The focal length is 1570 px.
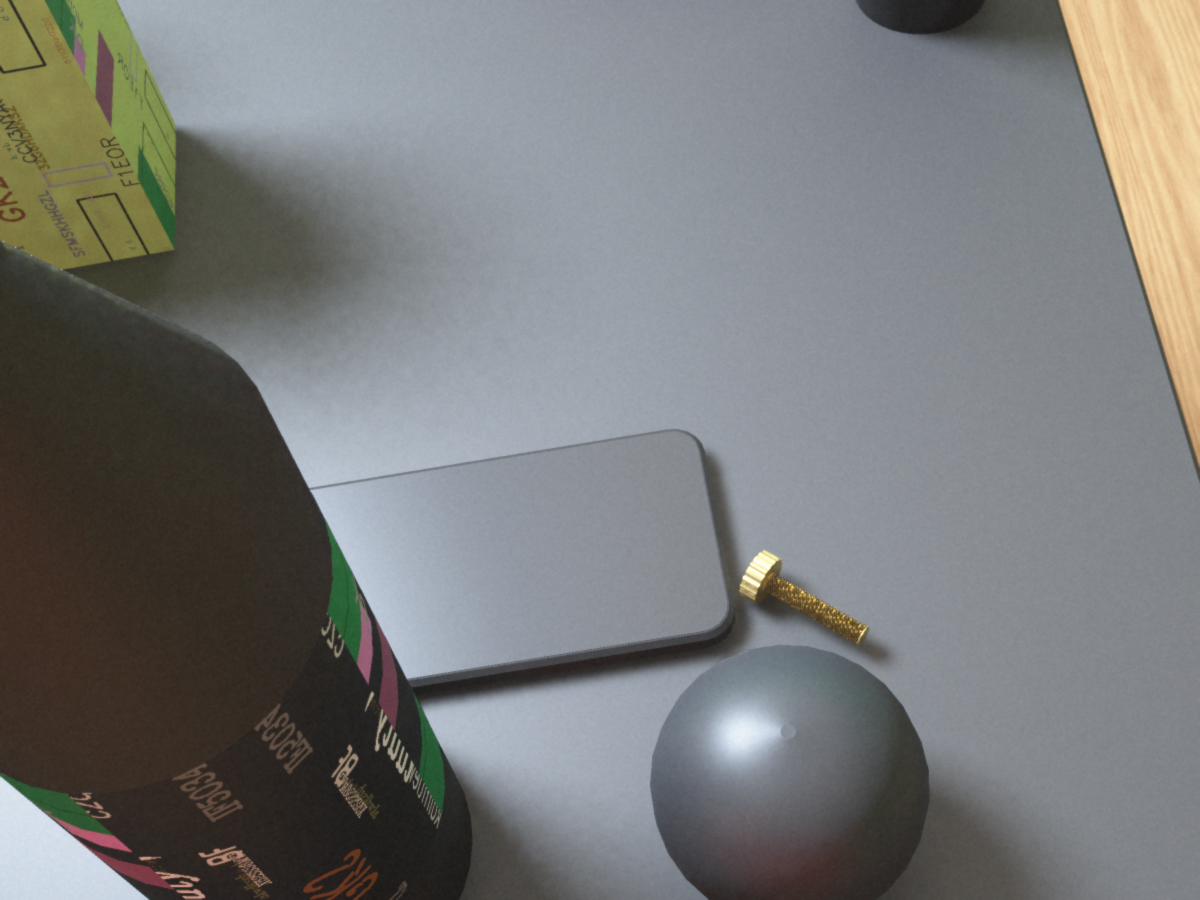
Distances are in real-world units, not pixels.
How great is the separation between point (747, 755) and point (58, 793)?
0.490ft

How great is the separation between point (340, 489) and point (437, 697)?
2.83 inches

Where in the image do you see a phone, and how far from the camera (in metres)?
[539, 559], 0.448 metres

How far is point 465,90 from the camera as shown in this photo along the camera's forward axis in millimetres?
561

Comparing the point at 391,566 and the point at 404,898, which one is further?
the point at 391,566

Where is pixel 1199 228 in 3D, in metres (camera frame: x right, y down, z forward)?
(0.544, -0.201, 1.425)

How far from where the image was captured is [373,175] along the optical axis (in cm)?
54.4

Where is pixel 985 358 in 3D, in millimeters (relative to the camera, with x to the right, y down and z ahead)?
(117, -28, 478)

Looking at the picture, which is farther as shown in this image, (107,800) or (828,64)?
(828,64)

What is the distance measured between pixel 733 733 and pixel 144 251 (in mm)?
288

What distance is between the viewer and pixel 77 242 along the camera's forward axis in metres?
0.525

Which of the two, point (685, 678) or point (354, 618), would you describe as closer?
point (354, 618)

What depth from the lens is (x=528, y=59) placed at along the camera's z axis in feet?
1.858

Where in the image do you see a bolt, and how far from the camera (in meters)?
[785,591], 0.433 meters

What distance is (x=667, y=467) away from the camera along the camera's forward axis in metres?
0.460

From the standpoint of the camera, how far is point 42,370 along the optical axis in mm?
218

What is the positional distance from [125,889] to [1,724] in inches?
7.51

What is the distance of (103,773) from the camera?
263mm

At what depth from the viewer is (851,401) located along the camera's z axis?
1.558ft
